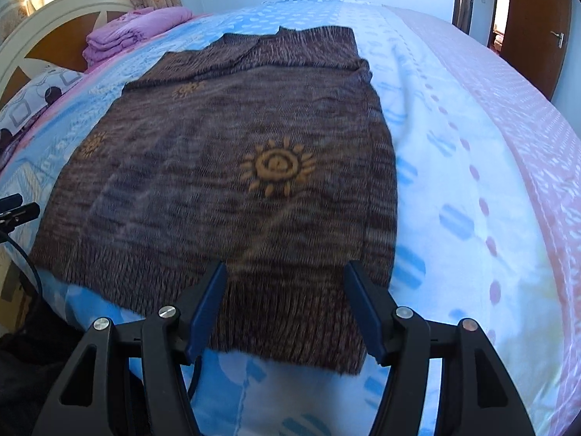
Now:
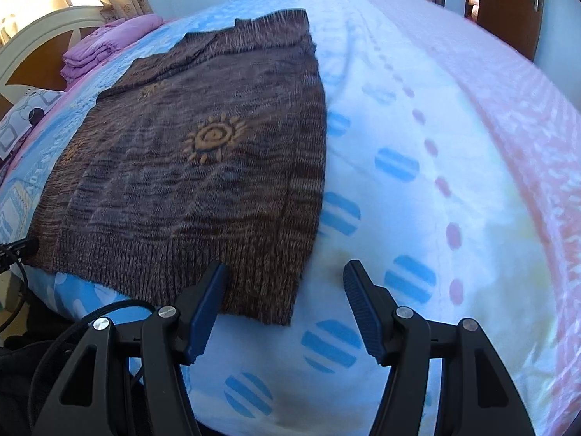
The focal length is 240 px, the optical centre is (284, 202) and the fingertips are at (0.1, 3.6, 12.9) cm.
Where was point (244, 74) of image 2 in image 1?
[301, 95]
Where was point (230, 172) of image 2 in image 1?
[305, 214]
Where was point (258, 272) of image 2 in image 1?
[337, 326]
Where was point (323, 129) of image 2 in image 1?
[394, 177]
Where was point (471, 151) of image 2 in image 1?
[513, 212]
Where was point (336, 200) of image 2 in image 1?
[405, 254]
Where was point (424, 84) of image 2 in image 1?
[476, 135]
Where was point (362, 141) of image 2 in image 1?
[428, 195]
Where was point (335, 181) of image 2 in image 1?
[404, 234]
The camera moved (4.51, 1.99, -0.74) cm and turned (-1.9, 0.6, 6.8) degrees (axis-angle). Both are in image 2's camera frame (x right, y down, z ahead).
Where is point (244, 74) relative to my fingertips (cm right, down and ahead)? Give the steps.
In image 1: (301, 95)
Lens distortion: too large to triangulate
Depth ≈ 23.2 cm
Right of the camera ≈ -4.3 cm
Down from the camera ≈ -13.9 cm
From the fingertips = (right, down, depth) - fingertips = (-4.3, -13.9, 23.2) - (0.1, 3.6, 12.9) = (-4.4, -17.5, 10.3) cm
Is that point where the fingertips would close? no
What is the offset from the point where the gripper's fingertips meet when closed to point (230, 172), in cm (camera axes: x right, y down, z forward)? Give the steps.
In image 1: (305, 214)
Lens distortion: small
Without the rotation = (305, 214) rotated by (1.9, -0.6, -6.8) degrees = (303, 204)
Shift in x = 303 - 230 = 73 px
Pixels from centre = 303 - 284 = 19 px
Depth = (focal length * move right - pixels from centre * move ahead) / shift = (240 * 4.51 - 19 * (-0.74)) / 73 = (1082.4 - (-14.06)) / 73 = 1096.46 / 73 = 15.0 cm
Right of the camera = (x - centre x) * depth / focal length = (230 - 284) * 15.0 / 240 = -3.4 cm
Down from the camera = (y - centre y) * depth / focal length = (172 - 202) * 15.0 / 240 = -1.9 cm
From the fingertips = (right, down, depth) - fingertips = (-3.4, -1.9, 15.0) - (0.1, 3.6, 12.9) = (-3.5, -5.5, 2.1) cm
Is that point where the fingertips would close? no
